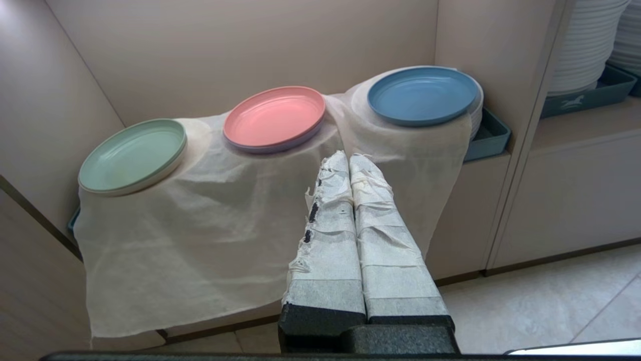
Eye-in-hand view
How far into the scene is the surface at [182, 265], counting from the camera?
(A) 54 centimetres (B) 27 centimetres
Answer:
A
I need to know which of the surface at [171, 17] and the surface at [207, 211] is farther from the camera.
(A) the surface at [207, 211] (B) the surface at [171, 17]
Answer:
B
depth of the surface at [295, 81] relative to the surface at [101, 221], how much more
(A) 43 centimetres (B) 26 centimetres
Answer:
B
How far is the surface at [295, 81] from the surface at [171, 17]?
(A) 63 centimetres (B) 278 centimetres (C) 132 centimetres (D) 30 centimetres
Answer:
D
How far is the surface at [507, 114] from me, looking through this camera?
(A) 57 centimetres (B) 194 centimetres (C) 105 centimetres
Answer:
A
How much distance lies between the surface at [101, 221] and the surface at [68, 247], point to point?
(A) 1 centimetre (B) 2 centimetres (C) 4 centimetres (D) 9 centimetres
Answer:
D
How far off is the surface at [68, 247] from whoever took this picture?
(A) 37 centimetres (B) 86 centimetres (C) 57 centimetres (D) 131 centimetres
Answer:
C
